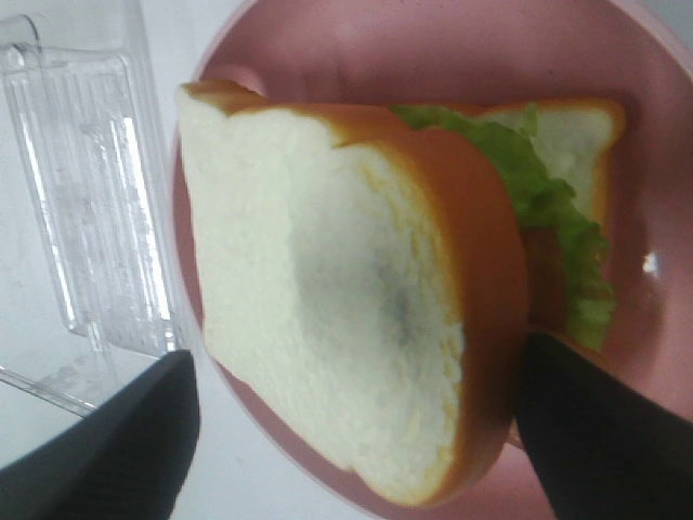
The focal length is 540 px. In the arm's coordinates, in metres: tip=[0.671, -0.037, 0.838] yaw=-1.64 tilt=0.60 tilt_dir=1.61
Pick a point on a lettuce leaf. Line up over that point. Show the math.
Lettuce leaf: at (543, 197)
Going straight down, the gripper lands at: (347, 381)
Error right in the image ≈ 0.022 m
Error up in the image ≈ 0.030 m
Image right, in the arm's axes = (cos(yaw), sin(yaw)) = (cos(-1.64), sin(-1.64)) = (-0.069, -0.998)
Image up, in the arm's axes = (-sin(yaw), cos(yaw)) = (0.998, -0.069)
Move = error right × image right + error up × image up = 0.022 × (-0.069, -0.998) + 0.030 × (0.998, -0.069) = (0.028, -0.024) m
Goal = tip + move = (0.671, -0.037) + (0.028, -0.024) = (0.699, -0.061) m
Length of the move = √(0.028² + (-0.024)²) = 0.037 m
Lined up before moving (within 0.02 m)? 0.037 ≥ 0.02, so no
